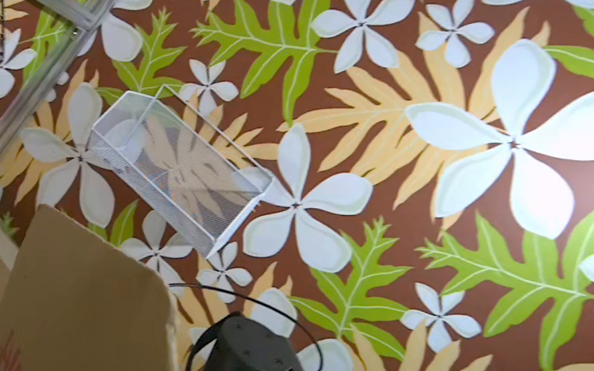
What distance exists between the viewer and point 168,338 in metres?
0.098

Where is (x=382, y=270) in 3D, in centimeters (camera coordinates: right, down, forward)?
(12.3, 12.6, 78.2)

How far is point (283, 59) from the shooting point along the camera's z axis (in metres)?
0.778

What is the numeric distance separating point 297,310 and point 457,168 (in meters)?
0.323

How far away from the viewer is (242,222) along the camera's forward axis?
79.0 centimetres

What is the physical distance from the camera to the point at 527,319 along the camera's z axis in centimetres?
77.9

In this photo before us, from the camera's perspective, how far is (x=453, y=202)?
2.543 ft

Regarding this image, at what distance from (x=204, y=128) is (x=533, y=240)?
20.47 inches

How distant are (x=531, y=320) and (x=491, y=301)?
56mm

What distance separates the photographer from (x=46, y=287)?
141 millimetres

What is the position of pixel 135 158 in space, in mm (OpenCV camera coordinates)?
(-302, -49, 793)

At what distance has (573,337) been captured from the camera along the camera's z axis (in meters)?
0.779

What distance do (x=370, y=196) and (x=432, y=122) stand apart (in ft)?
0.456

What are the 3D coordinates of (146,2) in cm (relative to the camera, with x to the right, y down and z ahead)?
(-27.8, -32.0, 78.9)

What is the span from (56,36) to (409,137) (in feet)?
2.083

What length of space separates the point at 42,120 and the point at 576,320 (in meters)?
0.937

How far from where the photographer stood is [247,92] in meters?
0.781

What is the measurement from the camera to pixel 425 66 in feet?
2.524
